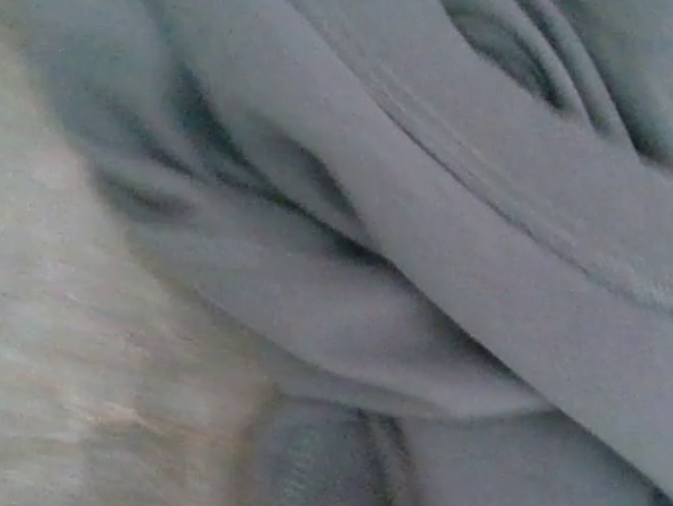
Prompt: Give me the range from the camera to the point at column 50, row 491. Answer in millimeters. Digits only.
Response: 185

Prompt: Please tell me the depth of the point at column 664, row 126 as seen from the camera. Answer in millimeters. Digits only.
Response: 201

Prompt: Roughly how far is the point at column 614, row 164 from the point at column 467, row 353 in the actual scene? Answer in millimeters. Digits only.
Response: 50

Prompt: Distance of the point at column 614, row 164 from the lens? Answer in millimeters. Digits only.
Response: 161

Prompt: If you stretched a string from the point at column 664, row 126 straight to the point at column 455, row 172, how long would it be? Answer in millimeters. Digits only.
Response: 81

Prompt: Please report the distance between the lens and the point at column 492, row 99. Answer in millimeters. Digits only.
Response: 161

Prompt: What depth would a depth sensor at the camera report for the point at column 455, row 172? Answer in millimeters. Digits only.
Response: 152

